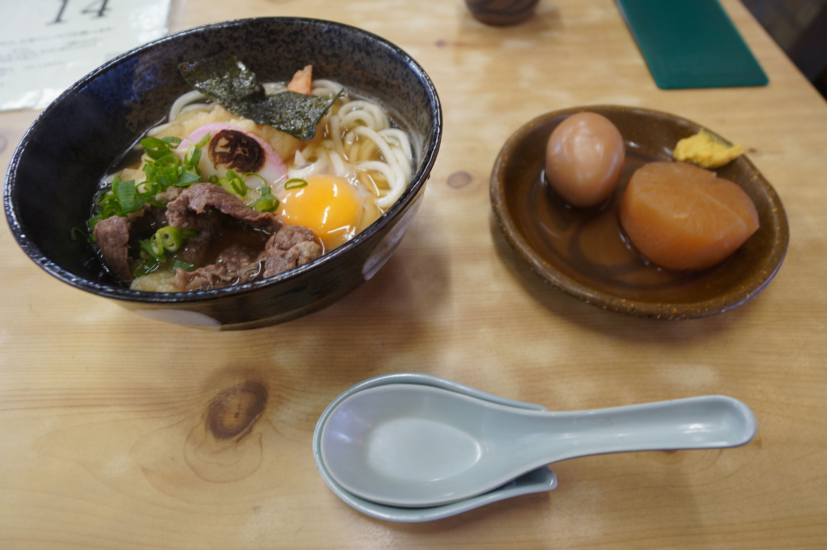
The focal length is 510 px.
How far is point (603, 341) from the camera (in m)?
0.227
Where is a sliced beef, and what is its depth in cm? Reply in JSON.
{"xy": [217, 202], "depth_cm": 21.4}
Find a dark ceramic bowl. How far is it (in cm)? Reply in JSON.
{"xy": [599, 234], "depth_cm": 26.3}
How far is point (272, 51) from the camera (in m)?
0.265
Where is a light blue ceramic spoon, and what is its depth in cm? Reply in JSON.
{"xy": [494, 438], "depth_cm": 19.3}
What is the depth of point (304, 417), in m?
0.205
